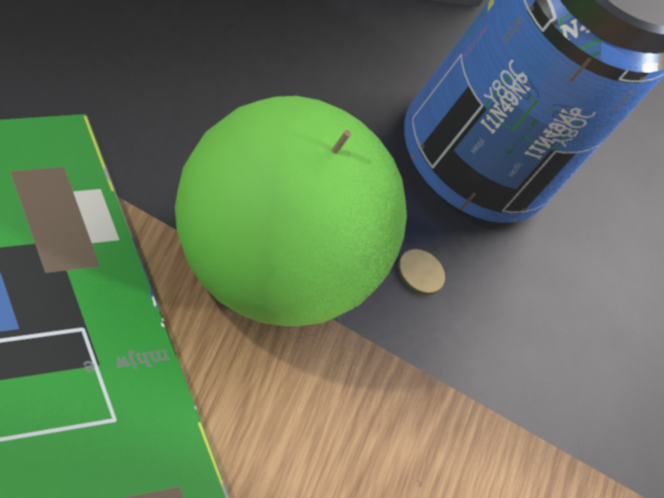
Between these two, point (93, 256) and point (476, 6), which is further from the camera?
point (476, 6)

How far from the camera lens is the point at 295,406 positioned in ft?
2.01

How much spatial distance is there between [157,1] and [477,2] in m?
0.15

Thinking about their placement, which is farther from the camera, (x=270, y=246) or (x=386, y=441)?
(x=386, y=441)

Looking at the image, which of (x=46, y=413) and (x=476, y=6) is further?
(x=476, y=6)

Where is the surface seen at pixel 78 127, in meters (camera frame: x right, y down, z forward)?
(-0.090, -0.043, 0.626)

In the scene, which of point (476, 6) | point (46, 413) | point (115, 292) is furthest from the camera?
point (476, 6)

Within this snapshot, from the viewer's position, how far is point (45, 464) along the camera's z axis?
54.8 cm

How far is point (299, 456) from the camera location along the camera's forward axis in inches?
23.67

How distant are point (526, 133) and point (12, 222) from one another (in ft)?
0.63

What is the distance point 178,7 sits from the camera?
692 millimetres

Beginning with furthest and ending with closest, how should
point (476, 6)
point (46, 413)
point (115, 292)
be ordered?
point (476, 6)
point (115, 292)
point (46, 413)

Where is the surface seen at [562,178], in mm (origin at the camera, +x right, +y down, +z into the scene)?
(89, -27, 679)

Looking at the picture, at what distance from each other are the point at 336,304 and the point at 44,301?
0.10m

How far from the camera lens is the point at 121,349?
583 millimetres

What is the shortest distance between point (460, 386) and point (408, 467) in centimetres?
4.5

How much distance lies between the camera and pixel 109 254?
602 millimetres

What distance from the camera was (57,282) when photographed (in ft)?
1.92

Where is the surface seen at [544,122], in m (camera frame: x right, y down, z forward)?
(0.077, -0.046, 0.644)

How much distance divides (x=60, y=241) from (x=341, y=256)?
3.80 inches

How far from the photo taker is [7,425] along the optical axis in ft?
1.80

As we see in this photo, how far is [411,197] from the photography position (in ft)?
2.26
